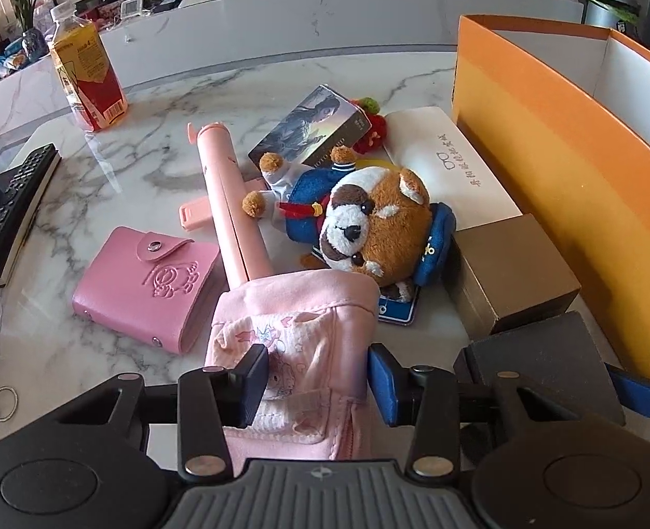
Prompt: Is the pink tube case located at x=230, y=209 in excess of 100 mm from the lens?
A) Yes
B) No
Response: A

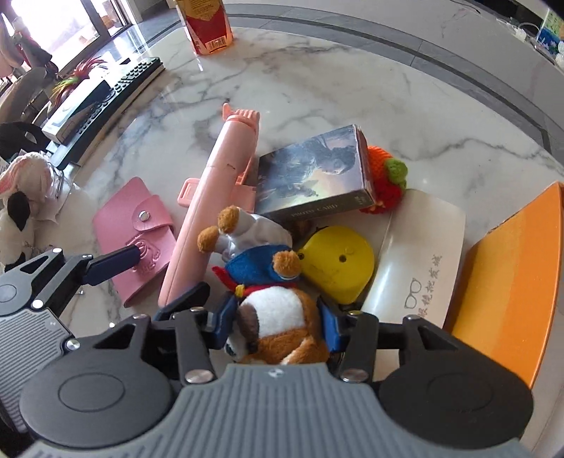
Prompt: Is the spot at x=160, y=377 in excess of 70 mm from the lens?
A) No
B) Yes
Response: A

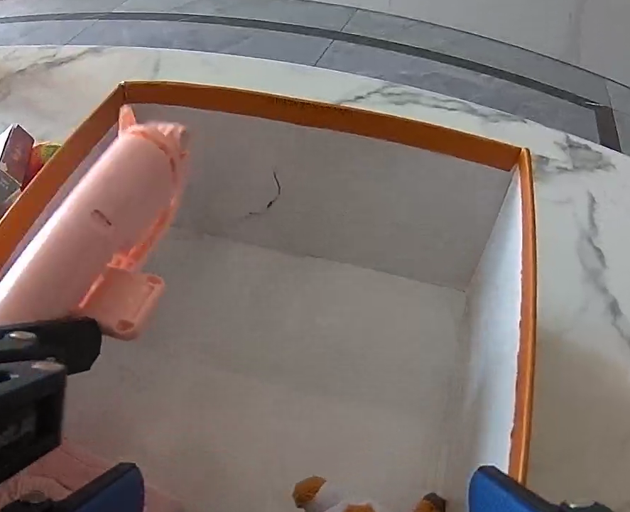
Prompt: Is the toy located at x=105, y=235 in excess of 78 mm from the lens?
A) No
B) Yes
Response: B

